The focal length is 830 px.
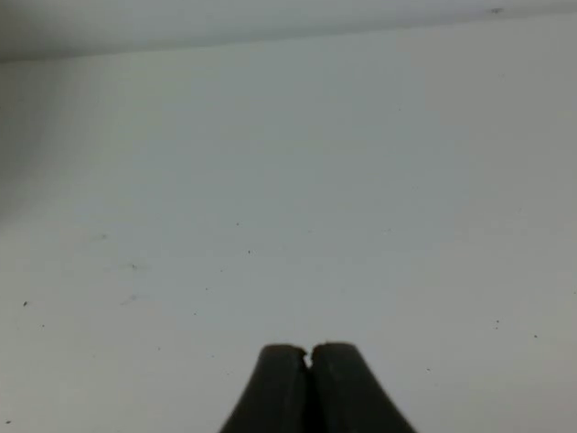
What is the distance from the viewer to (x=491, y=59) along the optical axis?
0.549 m

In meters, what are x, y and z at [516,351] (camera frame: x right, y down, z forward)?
(0.091, 0.054, 0.339)

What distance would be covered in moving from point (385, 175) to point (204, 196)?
0.097 metres

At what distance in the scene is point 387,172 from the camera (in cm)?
44.5

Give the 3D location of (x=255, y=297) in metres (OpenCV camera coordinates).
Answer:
(-0.015, 0.036, 0.366)

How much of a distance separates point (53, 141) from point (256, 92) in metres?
0.129

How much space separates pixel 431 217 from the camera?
0.412 metres

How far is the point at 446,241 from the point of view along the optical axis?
397mm

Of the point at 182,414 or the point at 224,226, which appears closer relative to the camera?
the point at 182,414

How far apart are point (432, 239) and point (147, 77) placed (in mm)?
239

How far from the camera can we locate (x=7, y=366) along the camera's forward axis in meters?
0.336

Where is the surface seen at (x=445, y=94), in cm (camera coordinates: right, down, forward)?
(9.7, -7.5, 51.2)

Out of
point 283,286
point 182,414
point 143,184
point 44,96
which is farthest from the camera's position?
point 44,96

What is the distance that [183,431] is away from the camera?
12.16 inches

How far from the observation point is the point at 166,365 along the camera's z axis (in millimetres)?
335

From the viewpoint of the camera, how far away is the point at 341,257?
1.272 ft

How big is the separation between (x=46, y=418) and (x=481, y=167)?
0.257 metres

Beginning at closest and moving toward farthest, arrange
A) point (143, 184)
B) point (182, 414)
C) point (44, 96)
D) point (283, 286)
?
1. point (182, 414)
2. point (283, 286)
3. point (143, 184)
4. point (44, 96)

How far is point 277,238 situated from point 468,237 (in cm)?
9.1

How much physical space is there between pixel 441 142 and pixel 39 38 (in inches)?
11.73

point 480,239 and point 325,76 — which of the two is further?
point 325,76

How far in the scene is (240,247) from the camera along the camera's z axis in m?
0.395

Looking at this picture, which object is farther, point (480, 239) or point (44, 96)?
point (44, 96)
